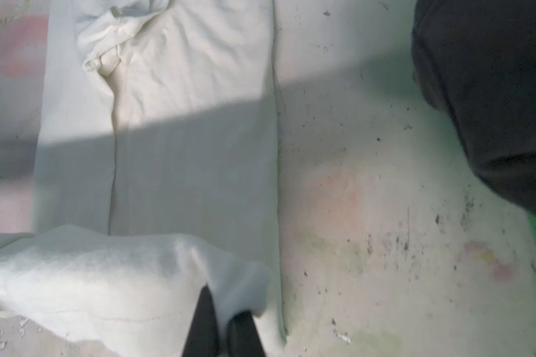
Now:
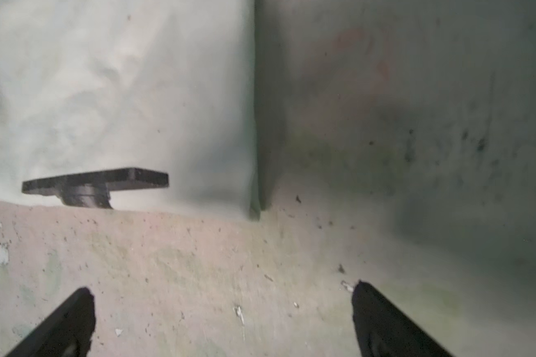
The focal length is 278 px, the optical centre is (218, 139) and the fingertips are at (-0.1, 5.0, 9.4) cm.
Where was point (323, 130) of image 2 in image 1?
[320, 230]
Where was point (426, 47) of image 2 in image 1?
[375, 189]
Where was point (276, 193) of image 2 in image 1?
[291, 270]
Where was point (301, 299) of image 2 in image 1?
[308, 344]
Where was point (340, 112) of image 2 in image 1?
[330, 220]
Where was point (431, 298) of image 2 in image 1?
[387, 340]
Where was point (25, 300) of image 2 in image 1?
out of view
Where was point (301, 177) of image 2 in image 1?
[307, 259]
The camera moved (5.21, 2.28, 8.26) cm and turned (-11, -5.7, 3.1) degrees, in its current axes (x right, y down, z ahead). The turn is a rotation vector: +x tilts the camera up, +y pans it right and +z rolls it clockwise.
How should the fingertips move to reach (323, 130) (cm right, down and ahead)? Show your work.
Same point in image 1: (320, 230)
Lens distortion: small, but non-square pixels can throw off triangulation
Depth ≈ 12.5 cm
Right of the camera = (x − centre x) × depth / focal length = (323 − 218) × 12.5 / 278 = 4.7 cm
Down from the camera = (y − centre y) × depth / focal length = (130 − 139) × 12.5 / 278 = -0.4 cm
Offset = (right, down, depth) − fingertips = (4.7, -0.4, 12.5) − (-0.1, 5.0, 9.4) = (4.8, -5.4, 3.1) cm
Is that point where the fingertips would close? no
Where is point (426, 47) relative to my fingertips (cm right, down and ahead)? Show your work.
Same point in image 1: (375, 189)
Lens distortion: small, but non-square pixels can throw off triangulation
Depth ≈ 10.8 cm
Right of the camera ≈ 8.1 cm
Down from the camera ≈ -3.4 cm
Offset = (right, down, depth) − fingertips = (8.1, -3.4, 10.8) − (-0.1, 5.0, 9.4) = (8.2, -8.4, 1.4) cm
Is that point where the fingertips would close? no
